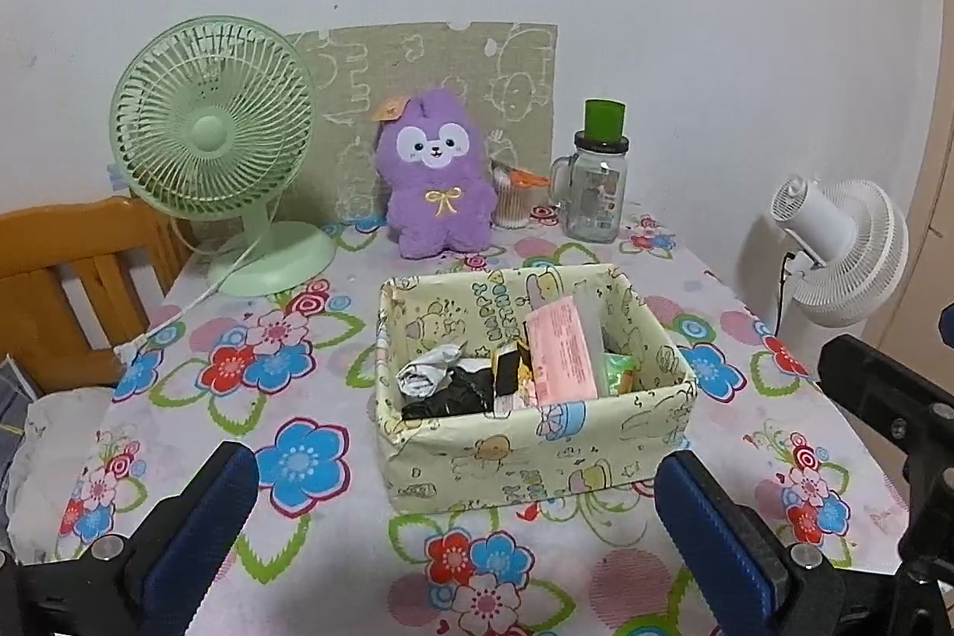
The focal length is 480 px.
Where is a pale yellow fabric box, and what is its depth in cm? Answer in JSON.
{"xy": [458, 463], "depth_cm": 26.4}
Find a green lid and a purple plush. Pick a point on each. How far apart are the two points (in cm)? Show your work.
Green lid: pixel (605, 118), depth ≈ 53.4 cm
Purple plush: pixel (432, 157), depth ≈ 56.2 cm
Gap across the image ≈ 21.7 cm
Depth gap = 56.2 - 53.4 = 2.8 cm
Straight-line distance = √(gap across the image² + depth gap²) = √(21.7² + 2.8²) = 21.9 cm
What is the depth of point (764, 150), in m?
0.722
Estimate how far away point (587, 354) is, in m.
0.303
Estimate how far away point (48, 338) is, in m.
0.665
